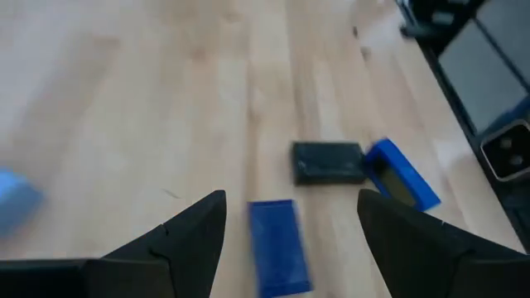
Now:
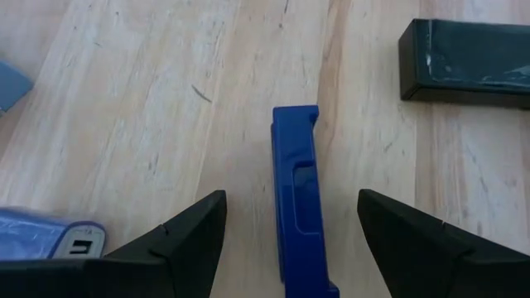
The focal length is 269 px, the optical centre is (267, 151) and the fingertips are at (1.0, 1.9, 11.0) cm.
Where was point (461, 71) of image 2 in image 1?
[318, 168]
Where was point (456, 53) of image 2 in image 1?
[314, 159]
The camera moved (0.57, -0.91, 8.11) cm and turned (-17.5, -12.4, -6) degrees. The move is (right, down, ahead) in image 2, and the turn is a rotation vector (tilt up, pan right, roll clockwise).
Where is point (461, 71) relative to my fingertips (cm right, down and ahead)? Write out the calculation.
In image 1: (318, 168)
Lens distortion: small
Without the rotation = (318, 168) rotated by (17.5, 12.4, 6) degrees = (387, 92)
Disparity in x = 387 - 461 = -74 px
Pixels from centre = 387 - 267 = 120 px
Depth = (focal length * move right - pixels from centre * move ahead) / disparity = (269 * 0.57 - 120 * 8.11) / (-74) = (153.33 - 973.2) / (-74) = -819.87 / (-74) = 11.1 cm
Right of the camera = (x - centre x) * depth / focal length = (461 - 267) * 11.1 / 269 = 8.0 cm
Down from the camera = (y - centre y) * depth / focal length = (71 - 151) * 11.1 / 269 = -3.3 cm
From the fingertips = (right, down, depth) - fingertips = (8.0, -3.3, 11.1) - (1.0, 1.9, 11.0) = (7.0, -5.2, 0.1) cm
Between the fingers? no
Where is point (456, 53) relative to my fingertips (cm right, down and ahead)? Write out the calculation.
In image 1: (314, 159)
Lens distortion: small
Without the rotation = (314, 159) rotated by (17.5, 12.4, 6) degrees = (384, 81)
Disparity in x = 384 - 456 = -72 px
Pixels from centre = 384 - 267 = 117 px
Depth = (focal length * move right - pixels from centre * move ahead) / disparity = (269 * 0.57 - 117 * 8.11) / (-72) = (153.33 - 948.87) / (-72) = -795.54 / (-72) = 11.0 cm
Right of the camera = (x - centre x) * depth / focal length = (456 - 267) * 11.0 / 269 = 7.7 cm
Down from the camera = (y - centre y) * depth / focal length = (53 - 151) * 11.0 / 269 = -4.0 cm
From the fingertips = (right, down, depth) - fingertips = (7.7, -4.0, 11.0) - (1.0, 1.9, 11.0) = (6.7, -5.9, 0.0) cm
Between the fingers? no
